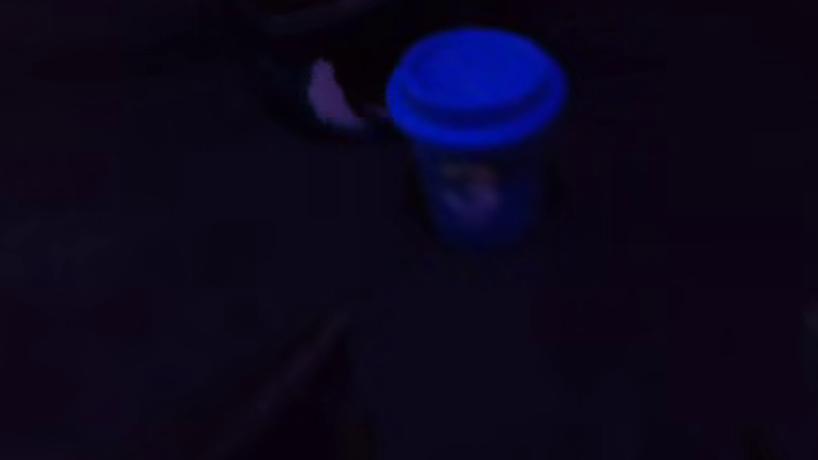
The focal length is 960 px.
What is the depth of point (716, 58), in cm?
26.8
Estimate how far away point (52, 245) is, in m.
0.207
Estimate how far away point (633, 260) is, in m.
0.206
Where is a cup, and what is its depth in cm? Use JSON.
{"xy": [476, 94], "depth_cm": 19.0}
